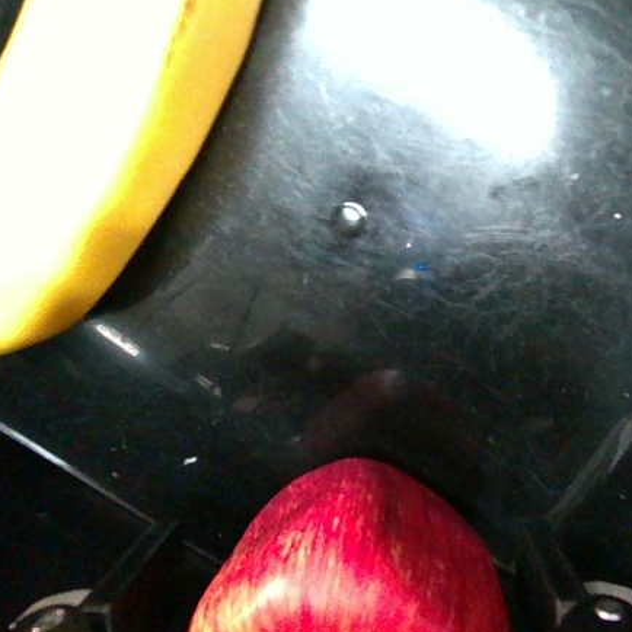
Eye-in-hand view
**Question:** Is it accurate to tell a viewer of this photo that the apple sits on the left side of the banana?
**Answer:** No.

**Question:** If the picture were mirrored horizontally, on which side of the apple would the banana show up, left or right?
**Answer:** Right.

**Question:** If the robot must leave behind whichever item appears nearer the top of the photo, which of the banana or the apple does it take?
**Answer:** The apple.

